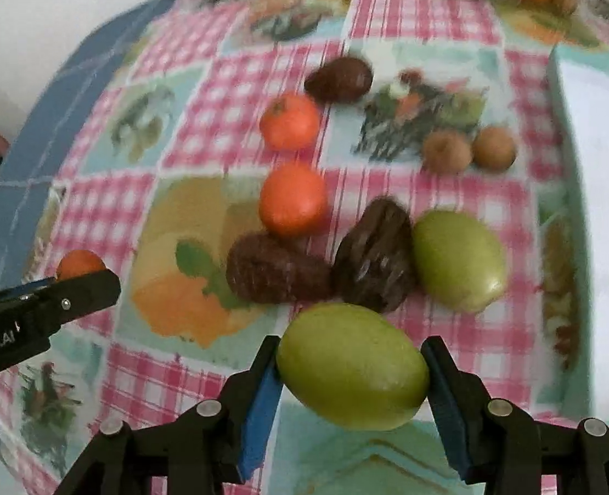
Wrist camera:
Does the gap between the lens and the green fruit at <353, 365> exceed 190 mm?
No
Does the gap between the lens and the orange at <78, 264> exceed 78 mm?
Yes
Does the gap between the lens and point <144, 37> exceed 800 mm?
No
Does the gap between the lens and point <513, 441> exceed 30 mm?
Yes
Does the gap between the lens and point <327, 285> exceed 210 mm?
No
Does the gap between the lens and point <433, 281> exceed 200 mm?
No
